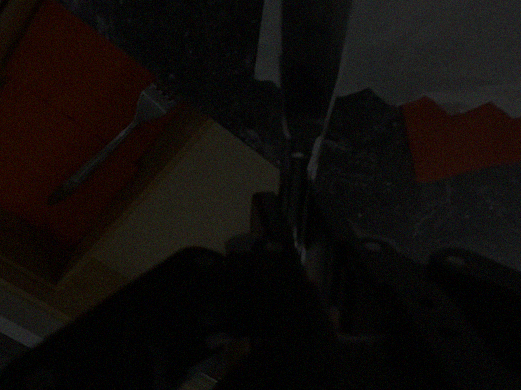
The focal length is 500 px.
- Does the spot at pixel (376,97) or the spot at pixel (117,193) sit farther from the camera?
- the spot at pixel (117,193)
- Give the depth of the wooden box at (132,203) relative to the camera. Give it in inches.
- 15.3 in
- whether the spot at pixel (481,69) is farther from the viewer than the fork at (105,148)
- no
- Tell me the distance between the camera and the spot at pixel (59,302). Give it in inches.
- 17.3 in
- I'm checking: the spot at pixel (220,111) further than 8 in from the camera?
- yes
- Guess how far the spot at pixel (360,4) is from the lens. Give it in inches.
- 8.5 in
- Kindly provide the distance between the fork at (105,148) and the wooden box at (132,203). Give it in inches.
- 2.4 in
